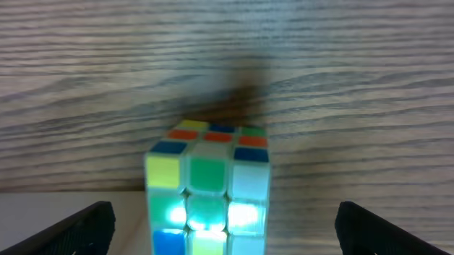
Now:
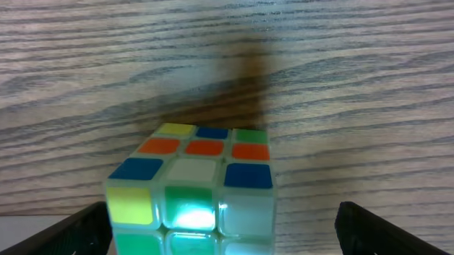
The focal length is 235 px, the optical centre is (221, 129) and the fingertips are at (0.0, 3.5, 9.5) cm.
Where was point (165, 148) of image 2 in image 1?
[187, 136]
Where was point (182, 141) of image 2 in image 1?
[200, 132]
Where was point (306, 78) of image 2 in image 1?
[298, 88]
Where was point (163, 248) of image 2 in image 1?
[185, 207]
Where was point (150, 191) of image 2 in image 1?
[179, 163]
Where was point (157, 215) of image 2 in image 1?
[183, 180]
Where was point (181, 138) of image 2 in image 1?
[199, 130]
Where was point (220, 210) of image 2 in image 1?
[230, 177]
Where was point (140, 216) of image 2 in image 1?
[170, 180]
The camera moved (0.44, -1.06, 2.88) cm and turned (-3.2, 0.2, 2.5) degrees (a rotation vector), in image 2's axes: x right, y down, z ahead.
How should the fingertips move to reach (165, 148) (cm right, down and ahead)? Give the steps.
Match in image 1: (187, 136)
Lens distortion: small
Without the rotation = (187, 136) rotated by (3.2, -0.2, -2.5) degrees = (186, 124)
Shift in y = 124 - 148 = -24 px
Pixels from centre = 124 - 129 = -5 px
Depth = (focal length * move down - pixels from centre * move ahead) / shift = (235 * (-1.06) - (-5) * 2.88) / (-24) = (-249.1 - (-14.4)) / (-24) = -234.7 / (-24) = 9.8 cm
Right of the camera = (x - centre x) * depth / focal length = (165 - 221) * 9.8 / 235 = -2.3 cm
Down from the camera = (y - centre y) * depth / focal length = (148 - 129) * 9.8 / 235 = 0.8 cm
From the fingertips = (right, down, depth) - fingertips = (-2.3, 0.8, 9.8) - (0.0, 3.5, 9.5) = (-2.3, -2.7, 0.3) cm
Between the fingers? no
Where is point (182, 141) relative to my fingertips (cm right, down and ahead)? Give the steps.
Match in image 1: (200, 132)
Lens distortion: small
Without the rotation = (200, 132) rotated by (3.2, -0.2, -2.5) degrees = (199, 120)
Shift in y = 120 - 141 = -21 px
Pixels from centre = 120 - 129 = -9 px
Depth = (focal length * move down - pixels from centre * move ahead) / shift = (235 * (-1.06) - (-9) * 2.88) / (-21) = (-249.1 - (-25.92)) / (-21) = -223.18 / (-21) = 10.6 cm
Right of the camera = (x - centre x) * depth / focal length = (182 - 221) * 10.6 / 235 = -1.8 cm
Down from the camera = (y - centre y) * depth / focal length = (141 - 129) * 10.6 / 235 = 0.5 cm
From the fingertips = (right, down, depth) - fingertips = (-1.8, 0.5, 10.6) - (0.0, 3.5, 9.5) = (-1.8, -3.0, 1.1) cm
Between the fingers? no
